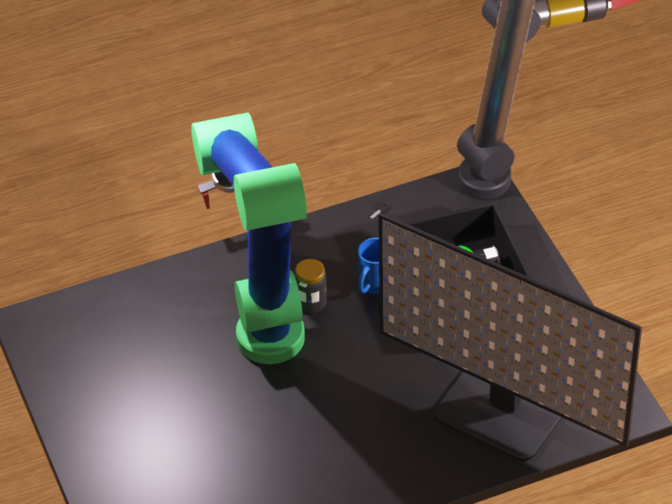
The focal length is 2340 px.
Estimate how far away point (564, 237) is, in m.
6.07
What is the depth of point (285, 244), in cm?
438.0
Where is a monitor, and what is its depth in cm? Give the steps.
Position in the image: (506, 343)
Edge pixels: (379, 305), (631, 415)
Apparent size = √((631 − 379)² + (415 − 305)²) = 275 px
Real size ≈ 54.3 cm
Distance from the camera = focal length × real size / apparent size = 2340 × 54.3 / 275 = 462.0 cm
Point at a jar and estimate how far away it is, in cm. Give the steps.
Position in the image: (311, 285)
Edge pixels: (306, 260), (318, 311)
Apparent size = √((318 − 306)² + (311 − 260)²) = 52 px
Real size ≈ 10.9 cm
Distance from the camera = focal length × real size / apparent size = 2340 × 10.9 / 52 = 490.5 cm
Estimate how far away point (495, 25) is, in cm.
477.3
